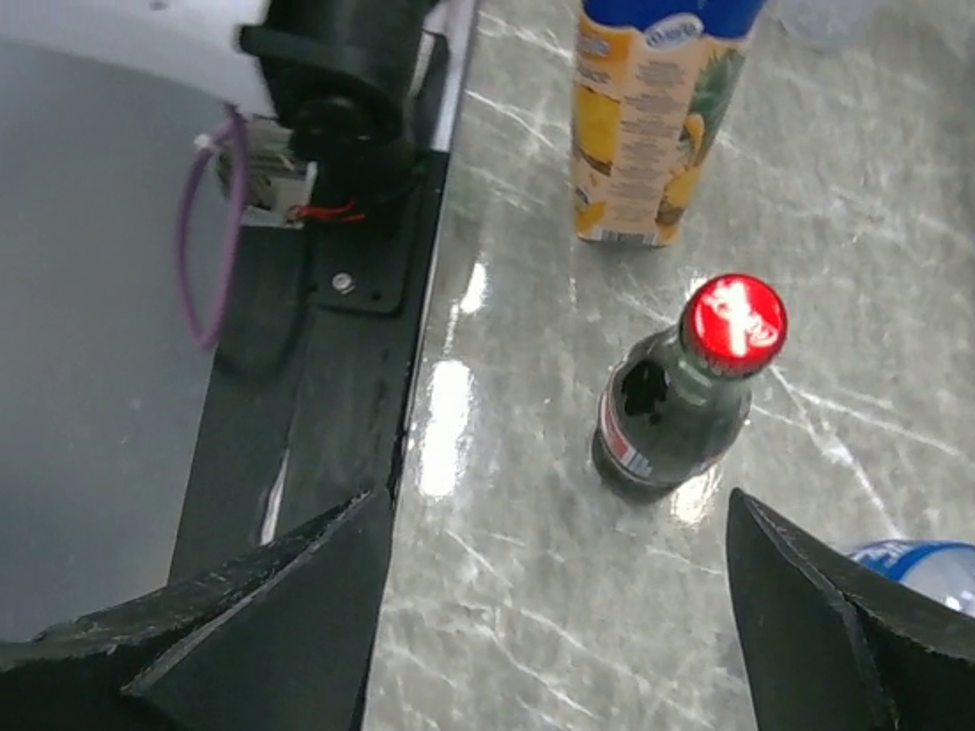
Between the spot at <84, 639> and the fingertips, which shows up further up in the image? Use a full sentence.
The fingertips are further up in the image.
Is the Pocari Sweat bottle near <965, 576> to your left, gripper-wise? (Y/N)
N
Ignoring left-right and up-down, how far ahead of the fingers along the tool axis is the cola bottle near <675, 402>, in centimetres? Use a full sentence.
The cola bottle near <675, 402> lies ahead of the gripper tips, along the gripper axis, by 7.0 cm.
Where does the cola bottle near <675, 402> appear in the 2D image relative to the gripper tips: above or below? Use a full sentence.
The cola bottle near <675, 402> appears above the gripper tips in the 2D image.
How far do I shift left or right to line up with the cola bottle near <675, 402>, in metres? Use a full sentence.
The lateral offset of the cola bottle near <675, 402> from the gripper fingertips is 0.036 m to the right.
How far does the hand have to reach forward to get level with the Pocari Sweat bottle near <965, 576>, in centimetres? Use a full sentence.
The fingertips would draw level with the Pocari Sweat bottle near <965, 576> after a forward move of 3.2 cm.
